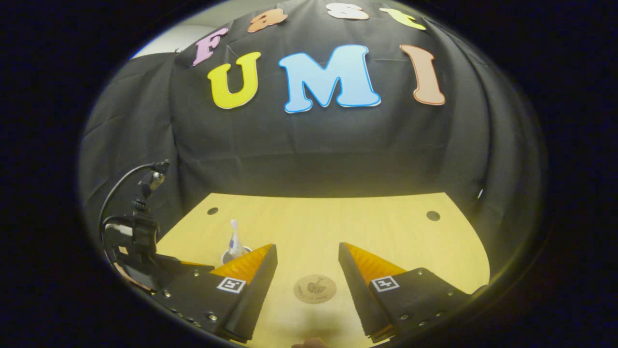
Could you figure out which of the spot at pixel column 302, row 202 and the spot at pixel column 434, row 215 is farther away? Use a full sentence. Between the spot at pixel column 302, row 202 and the spot at pixel column 434, row 215, the one lying at greater depth is the spot at pixel column 302, row 202.
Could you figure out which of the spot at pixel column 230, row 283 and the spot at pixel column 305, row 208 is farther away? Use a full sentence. Between the spot at pixel column 230, row 283 and the spot at pixel column 305, row 208, the one lying at greater depth is the spot at pixel column 305, row 208.
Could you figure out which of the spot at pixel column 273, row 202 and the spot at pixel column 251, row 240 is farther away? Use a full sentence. Between the spot at pixel column 273, row 202 and the spot at pixel column 251, row 240, the one lying at greater depth is the spot at pixel column 273, row 202.
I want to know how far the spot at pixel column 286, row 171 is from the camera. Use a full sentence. The distance from the camera to the spot at pixel column 286, row 171 is 68.0 centimeters.
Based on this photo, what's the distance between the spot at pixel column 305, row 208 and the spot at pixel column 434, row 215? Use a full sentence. The vector from the spot at pixel column 305, row 208 to the spot at pixel column 434, row 215 has a length of 47.6 centimeters.
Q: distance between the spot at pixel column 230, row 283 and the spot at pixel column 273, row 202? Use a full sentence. The distance of the spot at pixel column 230, row 283 from the spot at pixel column 273, row 202 is about 55.6 centimeters.
